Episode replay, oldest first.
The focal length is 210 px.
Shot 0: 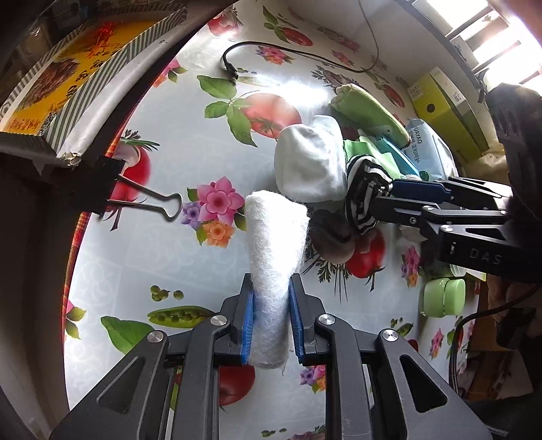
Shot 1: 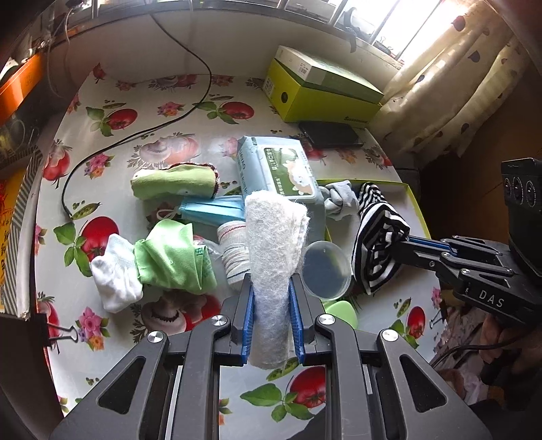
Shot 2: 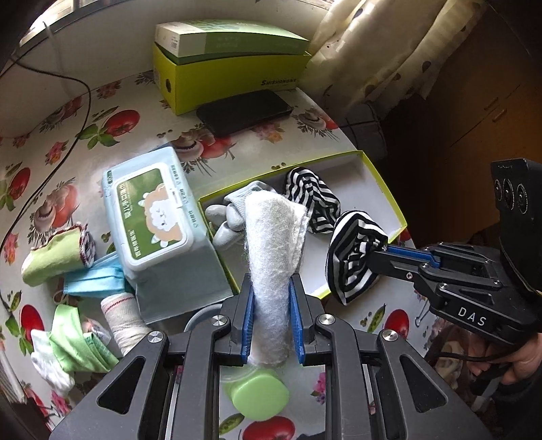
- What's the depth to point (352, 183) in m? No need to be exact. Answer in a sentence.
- The distance from the camera to point (352, 183) is 0.32 m.
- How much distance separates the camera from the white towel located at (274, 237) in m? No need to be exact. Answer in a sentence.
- The distance between the lens and the white towel located at (274, 237) is 0.11 m.
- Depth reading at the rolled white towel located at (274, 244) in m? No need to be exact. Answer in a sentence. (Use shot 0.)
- The depth at the rolled white towel located at (274, 244) is 0.11 m.
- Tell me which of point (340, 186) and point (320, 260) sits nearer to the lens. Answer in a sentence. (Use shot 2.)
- Between point (340, 186) and point (320, 260), the one that comes first in depth is point (320, 260).
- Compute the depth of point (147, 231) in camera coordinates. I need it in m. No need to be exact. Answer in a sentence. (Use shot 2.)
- Point (147, 231) lies at roughly 0.15 m from the camera.
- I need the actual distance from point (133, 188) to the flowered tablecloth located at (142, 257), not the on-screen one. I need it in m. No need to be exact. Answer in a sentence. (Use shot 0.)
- The estimated distance from the flowered tablecloth located at (142, 257) to point (133, 188) is 0.06 m.
